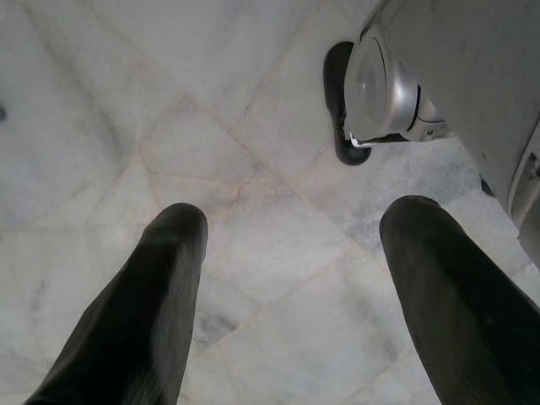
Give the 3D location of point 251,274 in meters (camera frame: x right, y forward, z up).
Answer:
(-0.039, 0.637, -0.134)

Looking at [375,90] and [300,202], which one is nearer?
[375,90]

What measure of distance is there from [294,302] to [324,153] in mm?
287

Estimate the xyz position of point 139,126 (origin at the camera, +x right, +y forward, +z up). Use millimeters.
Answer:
(-223, 573, 129)

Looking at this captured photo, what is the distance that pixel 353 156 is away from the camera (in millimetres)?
554

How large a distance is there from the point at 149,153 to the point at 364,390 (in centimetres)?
62.5

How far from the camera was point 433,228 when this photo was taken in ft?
0.272

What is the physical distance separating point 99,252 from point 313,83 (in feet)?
1.639

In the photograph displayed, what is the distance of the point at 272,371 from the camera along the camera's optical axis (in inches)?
27.38

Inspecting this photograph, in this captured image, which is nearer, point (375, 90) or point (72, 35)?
point (375, 90)

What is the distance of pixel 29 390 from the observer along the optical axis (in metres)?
0.764

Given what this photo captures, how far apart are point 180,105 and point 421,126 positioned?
1.391 ft

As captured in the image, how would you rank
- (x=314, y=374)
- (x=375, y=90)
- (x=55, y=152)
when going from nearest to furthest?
(x=375, y=90), (x=55, y=152), (x=314, y=374)

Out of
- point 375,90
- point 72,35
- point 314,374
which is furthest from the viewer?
point 314,374

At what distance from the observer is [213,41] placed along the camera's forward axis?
0.521 meters

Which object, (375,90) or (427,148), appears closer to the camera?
(375,90)

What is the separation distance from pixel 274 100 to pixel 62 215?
1.462 feet

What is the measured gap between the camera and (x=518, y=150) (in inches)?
4.85

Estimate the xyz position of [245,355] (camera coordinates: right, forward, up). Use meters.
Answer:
(-0.054, 0.689, -0.310)

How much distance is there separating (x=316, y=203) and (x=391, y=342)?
0.315 meters

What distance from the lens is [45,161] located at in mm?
603

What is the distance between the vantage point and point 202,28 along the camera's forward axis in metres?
0.515

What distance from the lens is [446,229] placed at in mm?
82
